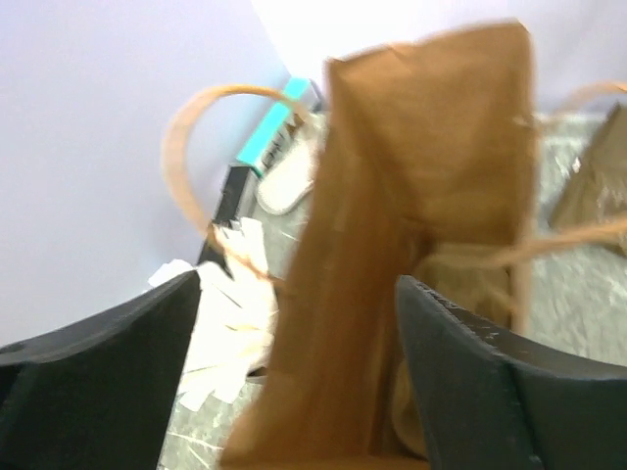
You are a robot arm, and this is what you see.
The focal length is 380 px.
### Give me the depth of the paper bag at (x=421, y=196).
0.394 m

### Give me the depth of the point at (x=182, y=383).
0.310 m

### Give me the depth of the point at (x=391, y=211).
0.398 m

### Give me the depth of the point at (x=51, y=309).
0.444 m

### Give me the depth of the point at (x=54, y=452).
0.071 m

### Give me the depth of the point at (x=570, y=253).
0.437 m

